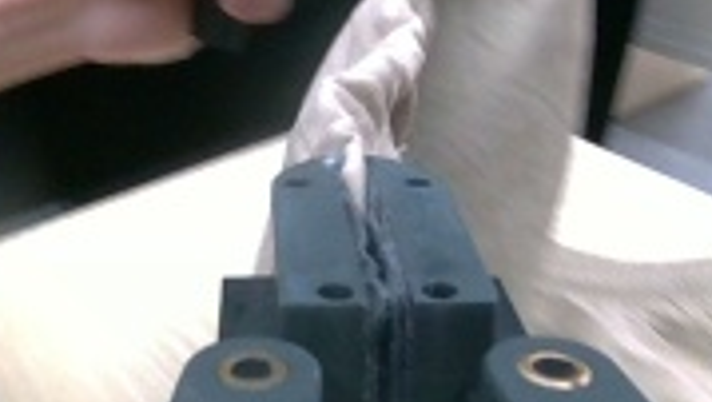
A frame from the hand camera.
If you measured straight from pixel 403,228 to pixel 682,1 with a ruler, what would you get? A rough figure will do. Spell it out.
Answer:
One thousand eight hundred thirty-four millimetres.
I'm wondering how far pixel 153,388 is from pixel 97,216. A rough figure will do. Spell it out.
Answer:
One hundred eighty-eight millimetres.
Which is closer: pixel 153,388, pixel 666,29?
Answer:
Pixel 153,388.
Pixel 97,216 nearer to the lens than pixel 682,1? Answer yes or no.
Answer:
Yes.
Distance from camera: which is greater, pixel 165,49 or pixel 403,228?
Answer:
Pixel 165,49.
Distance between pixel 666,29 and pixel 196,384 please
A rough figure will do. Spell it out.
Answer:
One thousand eight hundred ninety-six millimetres.
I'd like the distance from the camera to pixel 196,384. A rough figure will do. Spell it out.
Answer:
Sixty-eight millimetres.
